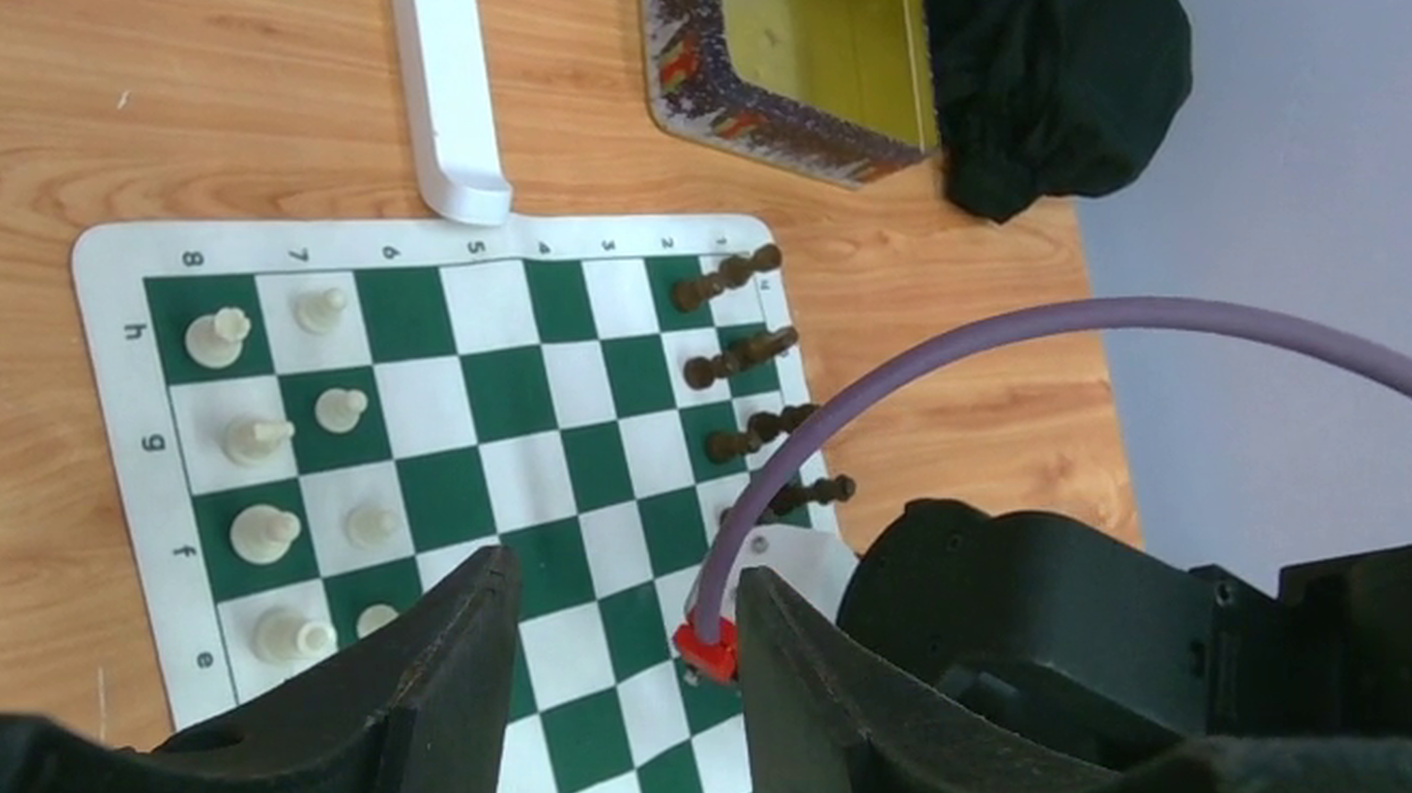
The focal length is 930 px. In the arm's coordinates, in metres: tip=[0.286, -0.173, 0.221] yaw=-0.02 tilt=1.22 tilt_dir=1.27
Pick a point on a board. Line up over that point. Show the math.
Board: at (514, 340)
Spot straight below the gripper: (258, 635)
Gap right in the image ≈ 0.089 m
Gap up in the image ≈ 0.127 m
Image right, in the arm's axes = (cos(yaw), sin(yaw)) = (cos(-0.02), sin(-0.02)) = (1.000, -0.020)
Image up, in the arm's axes = (-sin(yaw), cos(yaw)) = (0.020, 1.000)
Move = gap right × image right + gap up × image up = 0.089 × (1.000, -0.020) + 0.127 × (0.020, 1.000) = (0.092, 0.125) m
Target = tip + move = (0.286, -0.173) + (0.092, 0.125) = (0.378, -0.048) m
Length of the move = √(0.092² + 0.125²) = 0.155 m
Lined up already (within 0.02 m)? 0.155 ≥ 0.02, so no
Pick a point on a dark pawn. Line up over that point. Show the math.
Dark pawn: at (690, 291)
Spot straight below the gripper: (258, 635)
Gap right in the image ≈ 0.178 m
Gap up in the image ≈ 0.172 m
Image right, in the arm's axes = (cos(yaw), sin(yaw)) = (cos(-0.02), sin(-0.02)) = (1.000, -0.020)
Image up, in the arm's axes = (-sin(yaw), cos(yaw)) = (0.020, 1.000)
Move = gap right × image right + gap up × image up = 0.178 × (1.000, -0.020) + 0.172 × (0.020, 1.000) = (0.181, 0.168) m
Target = tip + move = (0.286, -0.173) + (0.181, 0.168) = (0.467, -0.005) m
Length of the move = √(0.181² + 0.168²) = 0.247 m
Lined up already (within 0.02 m)? 0.247 ≥ 0.02, so no
